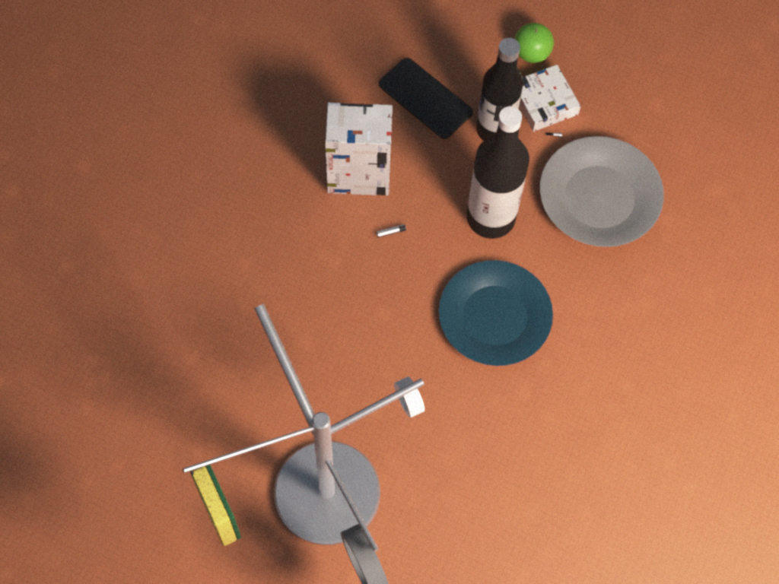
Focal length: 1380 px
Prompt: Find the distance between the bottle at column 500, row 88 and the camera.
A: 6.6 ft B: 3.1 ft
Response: A

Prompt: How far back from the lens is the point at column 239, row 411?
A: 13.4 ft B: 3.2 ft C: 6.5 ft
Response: C

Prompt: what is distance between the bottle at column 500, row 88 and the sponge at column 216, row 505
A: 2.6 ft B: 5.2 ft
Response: A

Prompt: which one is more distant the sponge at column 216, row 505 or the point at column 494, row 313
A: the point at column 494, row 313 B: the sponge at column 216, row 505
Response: A

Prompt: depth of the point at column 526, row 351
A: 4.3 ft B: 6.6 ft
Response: B

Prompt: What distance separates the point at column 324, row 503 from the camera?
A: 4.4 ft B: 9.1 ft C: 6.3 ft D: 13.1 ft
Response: C

